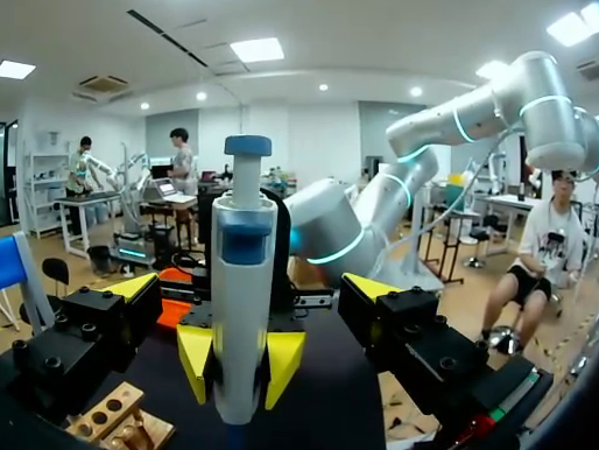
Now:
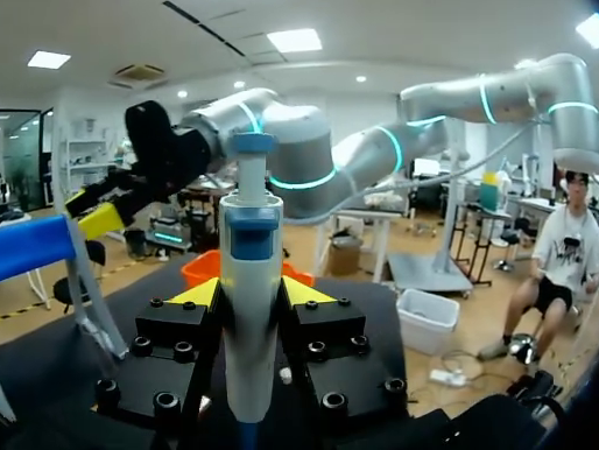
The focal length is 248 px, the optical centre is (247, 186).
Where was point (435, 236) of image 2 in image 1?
[402, 238]
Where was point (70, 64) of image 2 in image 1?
[35, 75]
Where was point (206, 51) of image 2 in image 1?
[169, 62]
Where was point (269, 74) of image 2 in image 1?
[231, 84]
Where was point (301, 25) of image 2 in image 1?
[264, 34]
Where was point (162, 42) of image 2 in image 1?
[125, 53]
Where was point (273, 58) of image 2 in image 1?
[235, 68]
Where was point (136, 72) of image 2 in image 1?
[100, 84]
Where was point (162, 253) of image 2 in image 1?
[127, 269]
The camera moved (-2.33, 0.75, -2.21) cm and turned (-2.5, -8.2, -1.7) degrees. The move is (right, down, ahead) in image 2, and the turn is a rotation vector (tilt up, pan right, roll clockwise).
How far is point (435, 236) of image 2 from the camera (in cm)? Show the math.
Match in image 1: (402, 238)
Lens distortion: too large to triangulate
Depth by eye ≈ 297.4 cm
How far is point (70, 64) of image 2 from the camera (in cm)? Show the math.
Match in image 1: (35, 75)
Lens distortion: too large to triangulate
Depth by eye ≈ 272.2 cm
